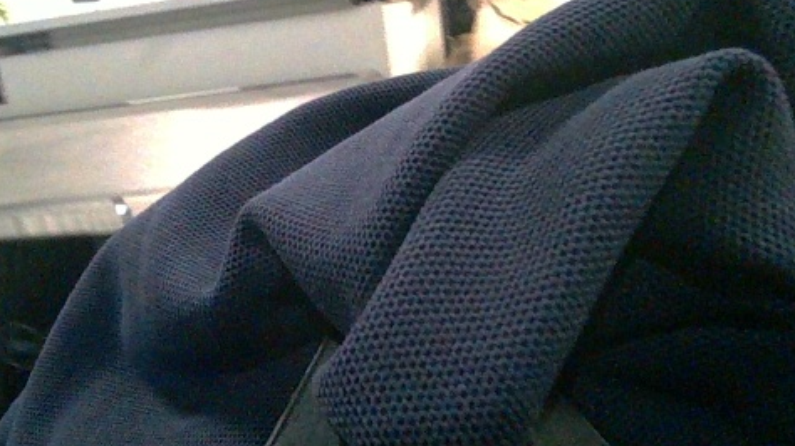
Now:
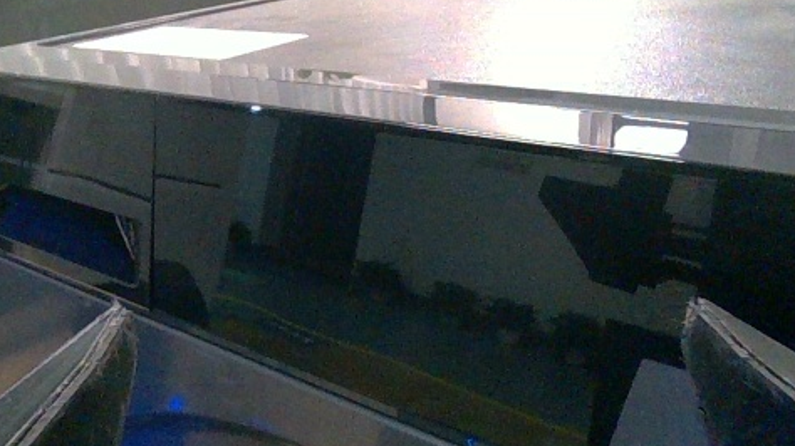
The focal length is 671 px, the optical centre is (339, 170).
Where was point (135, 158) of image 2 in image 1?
out of view
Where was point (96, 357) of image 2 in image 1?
on the gripper
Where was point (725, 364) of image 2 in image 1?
on the gripper
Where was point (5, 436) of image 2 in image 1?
on the gripper
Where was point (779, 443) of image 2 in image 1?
on the gripper
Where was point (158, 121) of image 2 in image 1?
out of view
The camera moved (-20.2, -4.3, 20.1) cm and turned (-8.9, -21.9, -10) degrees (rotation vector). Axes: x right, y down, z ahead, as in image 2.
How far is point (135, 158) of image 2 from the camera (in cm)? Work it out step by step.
In image 1: out of view, so can't triangulate
Estimated depth: about 29.1 cm
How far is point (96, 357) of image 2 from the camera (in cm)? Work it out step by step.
In image 1: it moves with the camera, so can't triangulate
Estimated depth: about 8.6 cm
